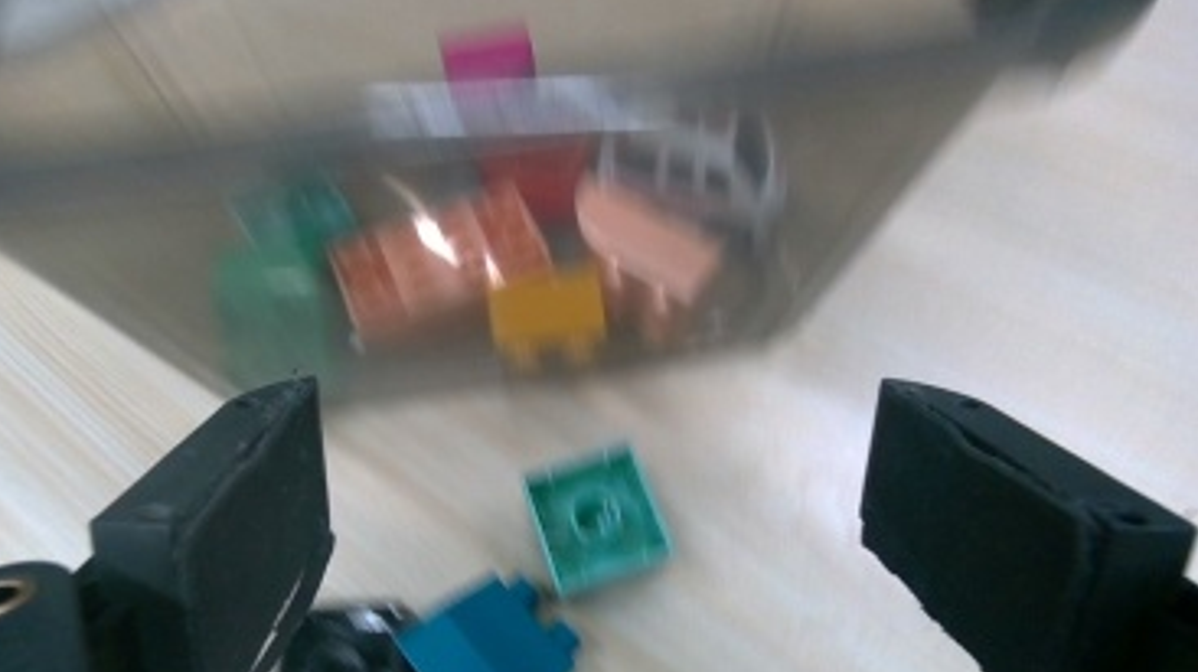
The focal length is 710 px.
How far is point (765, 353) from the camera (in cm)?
22.9
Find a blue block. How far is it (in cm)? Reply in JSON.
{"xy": [491, 657], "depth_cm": 16.4}
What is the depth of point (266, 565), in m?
0.077
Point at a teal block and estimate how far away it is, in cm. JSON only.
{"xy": [599, 523], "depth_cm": 19.2}
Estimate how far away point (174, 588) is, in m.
0.062
